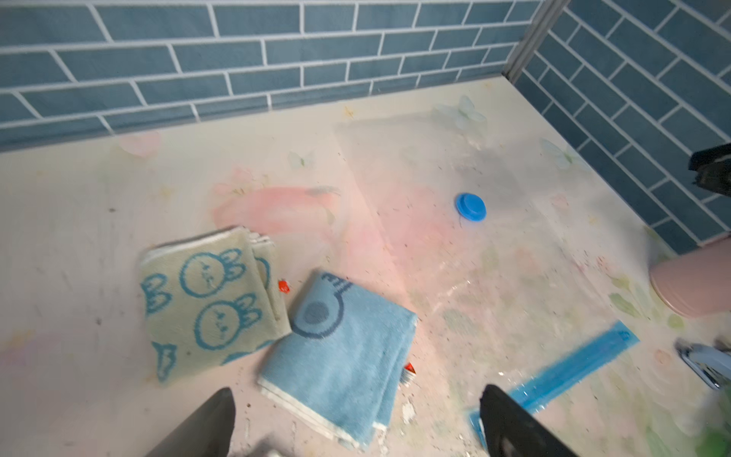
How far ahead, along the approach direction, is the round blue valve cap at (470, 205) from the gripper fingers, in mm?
340 mm

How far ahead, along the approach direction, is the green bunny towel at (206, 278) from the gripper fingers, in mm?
177 mm

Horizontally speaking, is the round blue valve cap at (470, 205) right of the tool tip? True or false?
True

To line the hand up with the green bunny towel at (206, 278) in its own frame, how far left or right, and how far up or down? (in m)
0.168 m left, 0.072 m down

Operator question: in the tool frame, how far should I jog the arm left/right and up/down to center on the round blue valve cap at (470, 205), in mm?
187 mm right, 49 mm down

